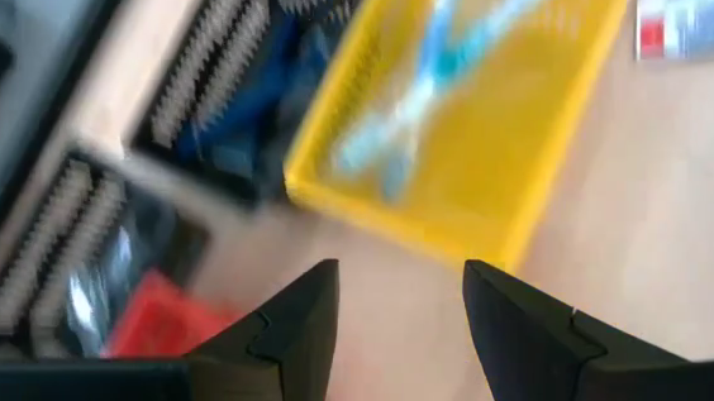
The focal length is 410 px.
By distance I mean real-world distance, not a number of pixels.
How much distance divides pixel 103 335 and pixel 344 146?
0.726 feet

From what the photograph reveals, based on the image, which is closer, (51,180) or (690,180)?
(690,180)

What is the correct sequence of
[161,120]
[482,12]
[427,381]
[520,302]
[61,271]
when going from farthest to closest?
[61,271] → [161,120] → [427,381] → [482,12] → [520,302]

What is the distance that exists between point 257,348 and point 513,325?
1.85 inches

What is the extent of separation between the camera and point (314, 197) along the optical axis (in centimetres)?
19.3

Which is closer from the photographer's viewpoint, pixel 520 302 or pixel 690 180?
pixel 520 302

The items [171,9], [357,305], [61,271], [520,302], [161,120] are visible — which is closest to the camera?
[520,302]

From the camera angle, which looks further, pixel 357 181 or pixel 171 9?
pixel 171 9

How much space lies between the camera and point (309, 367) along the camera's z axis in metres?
0.074

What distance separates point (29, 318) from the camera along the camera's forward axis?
0.287 meters

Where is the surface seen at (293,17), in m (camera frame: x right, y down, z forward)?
(-0.044, -0.127, 0.287)

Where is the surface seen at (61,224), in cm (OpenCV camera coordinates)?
(-20.2, 1.7, 28.2)

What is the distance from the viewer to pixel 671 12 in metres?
0.204

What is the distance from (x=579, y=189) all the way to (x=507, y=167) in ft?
0.121

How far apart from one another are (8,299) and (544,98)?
0.359m

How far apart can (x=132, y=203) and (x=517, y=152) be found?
268 mm

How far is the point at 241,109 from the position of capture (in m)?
0.262

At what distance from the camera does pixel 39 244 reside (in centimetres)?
27.7

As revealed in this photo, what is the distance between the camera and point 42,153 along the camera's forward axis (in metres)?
0.365

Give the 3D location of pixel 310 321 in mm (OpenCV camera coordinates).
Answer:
(-8, 22, 74)

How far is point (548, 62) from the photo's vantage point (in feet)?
0.728

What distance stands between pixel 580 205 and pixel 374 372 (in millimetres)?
138

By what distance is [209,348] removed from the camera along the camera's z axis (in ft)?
0.205
